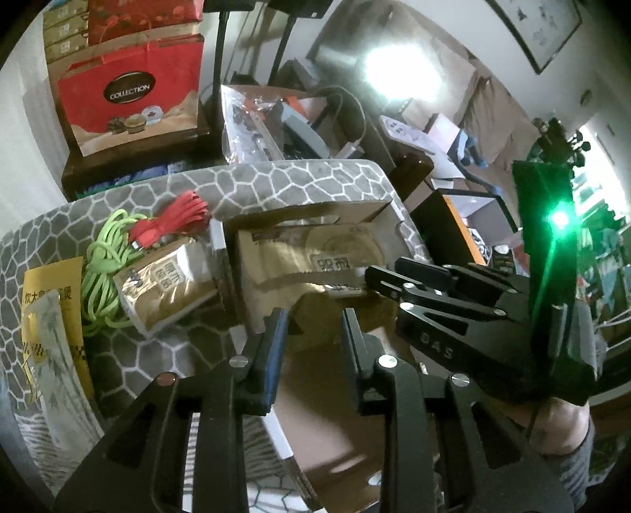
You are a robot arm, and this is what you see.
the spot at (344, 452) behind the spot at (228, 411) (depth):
0.117 metres
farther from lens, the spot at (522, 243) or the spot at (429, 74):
the spot at (429, 74)
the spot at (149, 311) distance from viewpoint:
0.143 metres
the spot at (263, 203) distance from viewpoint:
0.257 metres
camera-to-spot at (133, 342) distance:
0.156 metres
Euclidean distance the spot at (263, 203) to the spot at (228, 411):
0.228 metres
